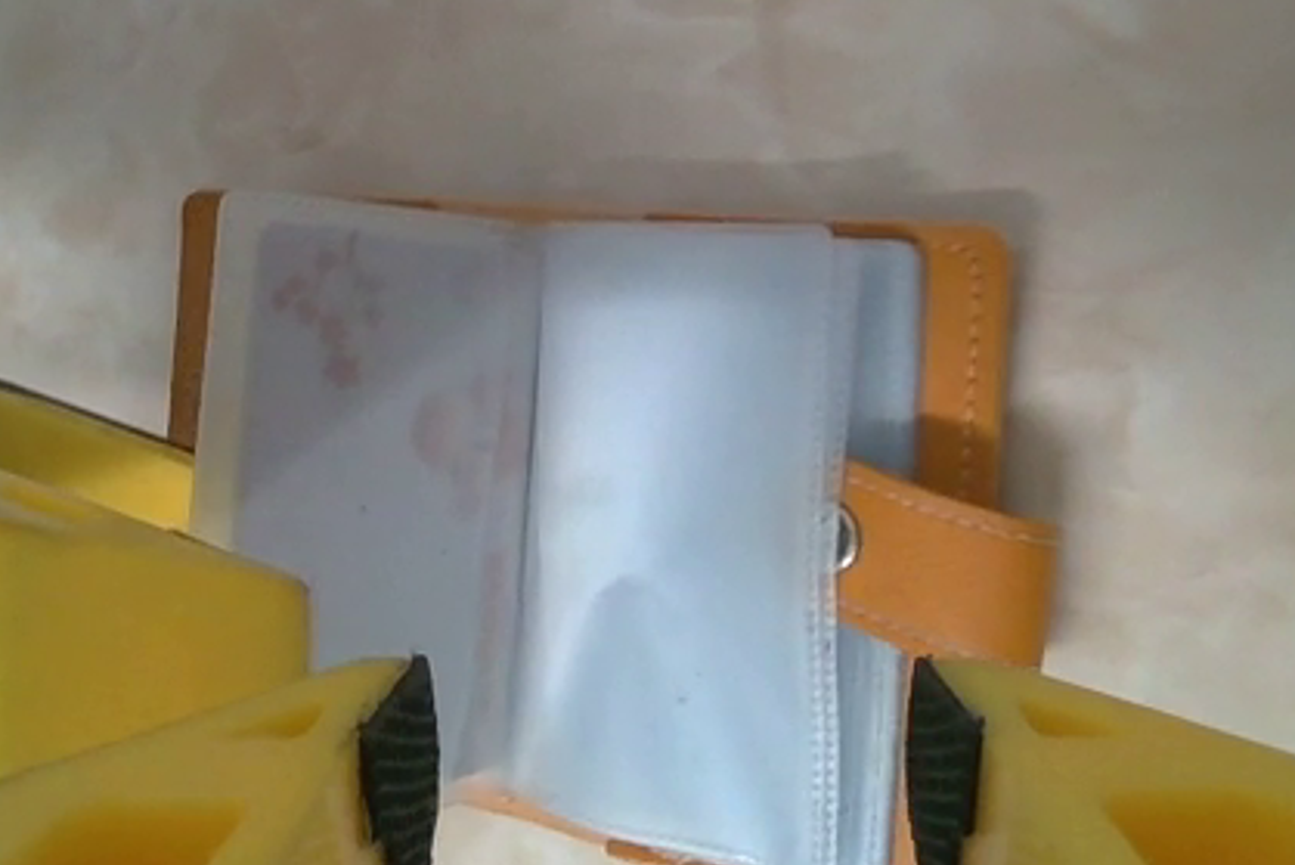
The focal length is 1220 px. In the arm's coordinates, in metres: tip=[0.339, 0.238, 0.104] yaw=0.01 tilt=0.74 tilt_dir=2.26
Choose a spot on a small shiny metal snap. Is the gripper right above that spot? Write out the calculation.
Small shiny metal snap: at (847, 541)
Going straight down, the gripper lands at: (957, 579)
Offset right in the picture: about -0.015 m
Offset up in the picture: about 0.004 m
Picture right, in the arm's axes = (cos(yaw), sin(yaw)) = (cos(0.01), sin(0.01)) = (1.000, 0.010)
Picture up, in the arm's axes = (-sin(yaw), cos(yaw)) = (-0.010, 1.000)
Move = offset right * picture right + offset up * picture up = -0.015 * (1.000, 0.010) + 0.004 * (-0.010, 1.000) = (-0.015, 0.004) m
New position = tip + move = (0.339, 0.238) + (-0.015, 0.004) = (0.324, 0.242) m
Distance to move = sqrt((-0.015)^2 + 0.004^2) = 0.016 m
Lined up (within 0.02 m)? 0.016 < 0.02, so yes
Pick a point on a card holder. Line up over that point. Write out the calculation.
Card holder: at (971, 336)
Going straight down, the gripper lands at: (957, 579)
Offset right in the picture: about 0.000 m
Offset up in the picture: about 0.032 m
Picture right, in the arm's axes = (cos(yaw), sin(yaw)) = (cos(0.01), sin(0.01)) = (1.000, 0.010)
Picture up, in the arm's axes = (-sin(yaw), cos(yaw)) = (-0.010, 1.000)
Move = offset right * picture right + offset up * picture up = 0.000 * (1.000, 0.010) + 0.032 * (-0.010, 1.000) = (0.000, 0.032) m
New position = tip + move = (0.339, 0.238) + (0.000, 0.032) = (0.339, 0.270) m
Distance to move = sqrt(0.000^2 + 0.032^2) = 0.032 m
Lined up before moving (within 0.02 m)? 0.032 >= 0.02, so no
